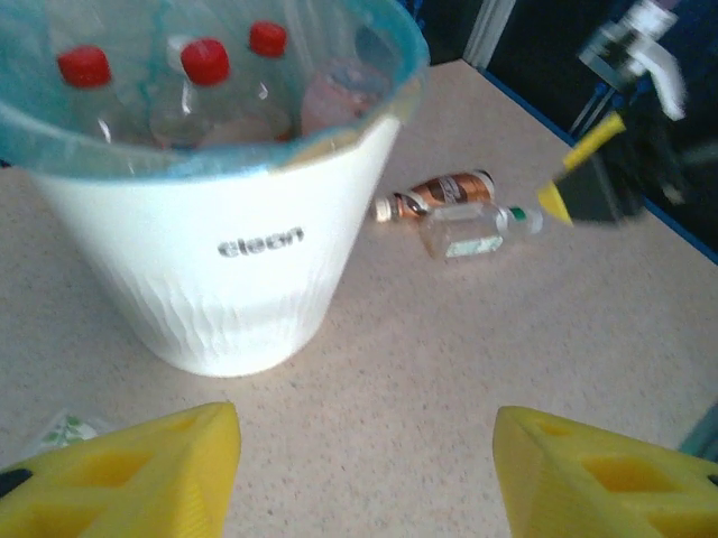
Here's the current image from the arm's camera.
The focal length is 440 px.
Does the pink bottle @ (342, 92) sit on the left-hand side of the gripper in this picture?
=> yes
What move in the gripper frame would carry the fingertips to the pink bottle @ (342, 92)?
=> 17mm left; 45mm up; 249mm forward
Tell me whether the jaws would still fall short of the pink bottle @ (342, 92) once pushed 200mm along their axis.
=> yes
